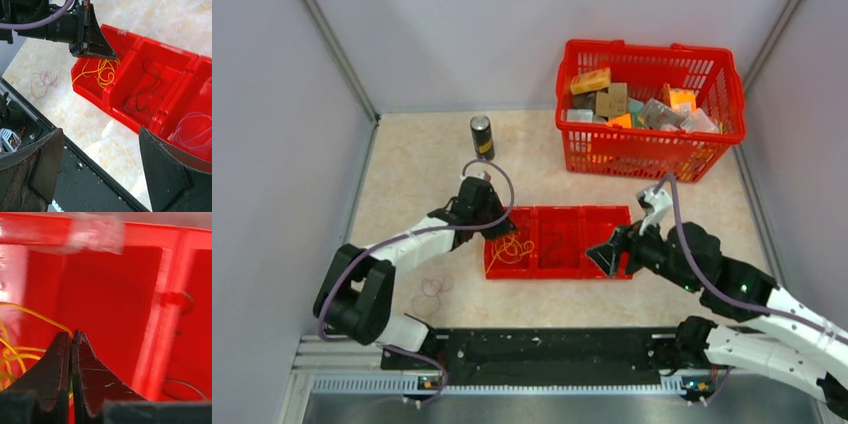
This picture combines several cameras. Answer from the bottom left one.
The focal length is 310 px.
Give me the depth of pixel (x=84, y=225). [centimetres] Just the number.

10.7

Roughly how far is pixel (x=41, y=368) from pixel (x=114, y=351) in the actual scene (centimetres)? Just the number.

7.7

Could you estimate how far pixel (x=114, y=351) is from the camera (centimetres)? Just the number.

17.0

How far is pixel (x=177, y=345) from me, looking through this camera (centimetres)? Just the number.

28.7

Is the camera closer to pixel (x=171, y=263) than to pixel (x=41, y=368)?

No.

